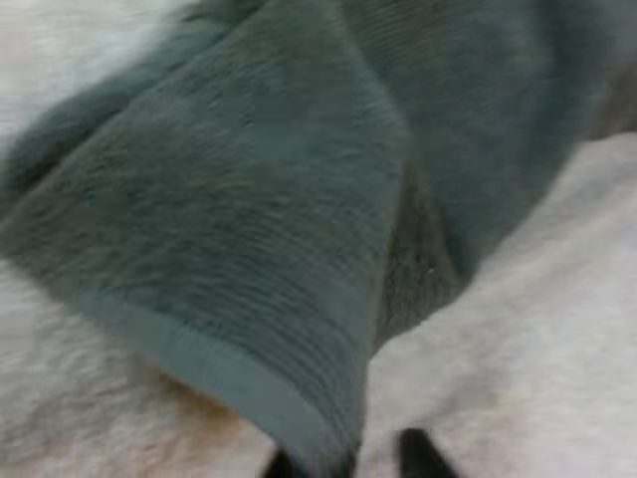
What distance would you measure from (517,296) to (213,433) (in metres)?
0.128

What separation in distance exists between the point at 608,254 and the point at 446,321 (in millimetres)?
88

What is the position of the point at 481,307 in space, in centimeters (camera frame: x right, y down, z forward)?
(5.8, 2.2, 23.6)

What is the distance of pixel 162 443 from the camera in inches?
7.42

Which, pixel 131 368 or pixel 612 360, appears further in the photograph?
pixel 612 360

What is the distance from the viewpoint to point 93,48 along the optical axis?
7.30 inches

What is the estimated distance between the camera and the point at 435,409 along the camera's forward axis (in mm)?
225

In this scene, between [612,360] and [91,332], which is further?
[612,360]

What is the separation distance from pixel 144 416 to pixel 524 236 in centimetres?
14.9

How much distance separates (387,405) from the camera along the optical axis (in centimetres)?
21.8

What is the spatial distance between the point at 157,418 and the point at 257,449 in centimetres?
3.4

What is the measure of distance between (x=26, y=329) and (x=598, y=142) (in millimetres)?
223

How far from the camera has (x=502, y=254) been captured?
0.219m

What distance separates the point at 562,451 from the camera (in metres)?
0.247

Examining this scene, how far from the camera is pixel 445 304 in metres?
0.199

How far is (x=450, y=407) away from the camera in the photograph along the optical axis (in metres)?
0.228

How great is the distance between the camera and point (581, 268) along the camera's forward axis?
0.843ft

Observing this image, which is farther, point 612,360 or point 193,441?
point 612,360

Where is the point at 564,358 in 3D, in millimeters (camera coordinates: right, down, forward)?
(96, 45, 251)

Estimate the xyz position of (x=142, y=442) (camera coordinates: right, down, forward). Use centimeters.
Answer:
(-5.7, 5.9, 18.7)

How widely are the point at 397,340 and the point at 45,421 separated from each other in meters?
0.117
